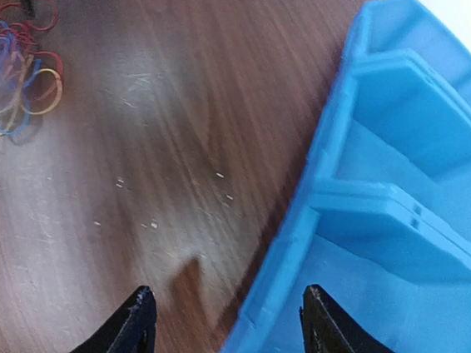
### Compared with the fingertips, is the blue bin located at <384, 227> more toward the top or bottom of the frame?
Top.

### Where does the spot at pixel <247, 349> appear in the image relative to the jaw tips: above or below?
Below.

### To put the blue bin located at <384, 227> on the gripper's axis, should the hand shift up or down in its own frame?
Down.

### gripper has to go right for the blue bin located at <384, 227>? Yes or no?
Yes.

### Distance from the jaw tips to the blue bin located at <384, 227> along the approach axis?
Approx. 83 millimeters.

